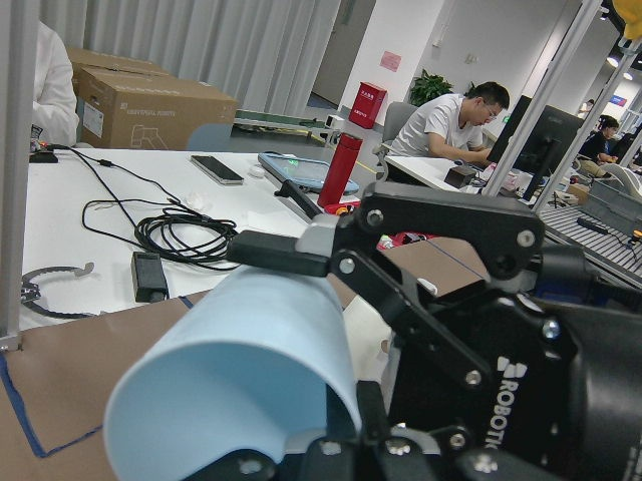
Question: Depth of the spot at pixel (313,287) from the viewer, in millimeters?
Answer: Its depth is about 184mm.

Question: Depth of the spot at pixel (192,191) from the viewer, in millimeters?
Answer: Its depth is about 1142mm.

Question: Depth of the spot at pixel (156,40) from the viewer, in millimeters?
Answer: Its depth is about 3419mm.

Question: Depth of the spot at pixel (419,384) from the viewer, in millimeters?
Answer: Its depth is about 168mm.

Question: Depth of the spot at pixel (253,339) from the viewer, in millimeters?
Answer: Its depth is about 124mm.

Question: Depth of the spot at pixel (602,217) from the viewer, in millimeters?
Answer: Its depth is about 2043mm.

